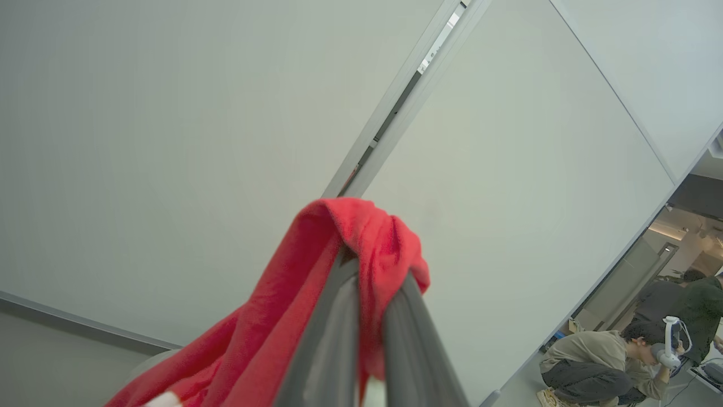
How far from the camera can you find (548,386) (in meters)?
1.674

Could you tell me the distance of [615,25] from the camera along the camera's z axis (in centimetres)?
63.2

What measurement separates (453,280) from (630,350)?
1636 millimetres

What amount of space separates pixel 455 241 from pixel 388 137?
349mm

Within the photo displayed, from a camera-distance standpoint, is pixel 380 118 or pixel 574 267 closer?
pixel 380 118

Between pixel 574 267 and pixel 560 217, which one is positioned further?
pixel 574 267

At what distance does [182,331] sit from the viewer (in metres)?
0.665

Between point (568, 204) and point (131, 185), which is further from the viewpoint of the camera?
point (568, 204)

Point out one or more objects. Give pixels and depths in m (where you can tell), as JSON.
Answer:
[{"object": "jersey", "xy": [316, 294]}, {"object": "person", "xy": [604, 362], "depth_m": 1.511}]

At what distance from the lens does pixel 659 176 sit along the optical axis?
2.805ft

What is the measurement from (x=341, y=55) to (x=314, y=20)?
0.248ft

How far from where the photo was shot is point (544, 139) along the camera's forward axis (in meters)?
0.708

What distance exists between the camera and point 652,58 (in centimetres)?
68.6

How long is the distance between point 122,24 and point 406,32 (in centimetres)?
50.3

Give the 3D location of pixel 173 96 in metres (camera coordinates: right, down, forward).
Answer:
(-0.343, -0.194, 0.496)

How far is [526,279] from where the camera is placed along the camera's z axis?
87.5cm

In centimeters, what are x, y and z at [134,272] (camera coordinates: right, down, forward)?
(-49.5, 15.4, 58.9)

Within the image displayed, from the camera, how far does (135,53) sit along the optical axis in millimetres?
459
